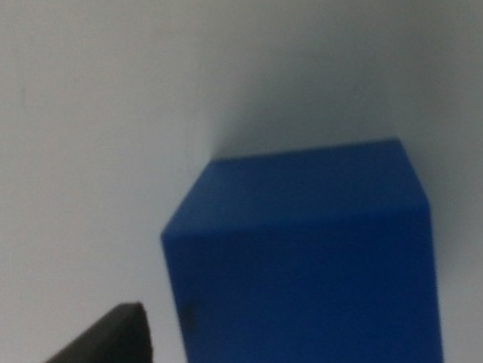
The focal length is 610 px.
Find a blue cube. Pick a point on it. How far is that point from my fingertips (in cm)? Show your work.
Where the fingertips would meet: pixel (336, 348), depth ≈ 11.9 cm
Blue cube: pixel (307, 283), depth ≈ 12.1 cm
Ahead = object depth - fingertip depth = 12.1 - 11.9 = 0.2 cm
Right of the fingertips ≈ -0.6 cm
Down from the fingertips ≈ -1.3 cm
Straight-line distance = sqrt(ahead^2 + right^2 + down^2) = sqrt(0.2^2 + (-0.6)^2 + (-1.3)^2) = 1.4 cm
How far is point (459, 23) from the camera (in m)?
0.156
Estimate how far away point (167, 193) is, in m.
0.180
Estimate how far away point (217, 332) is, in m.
0.125
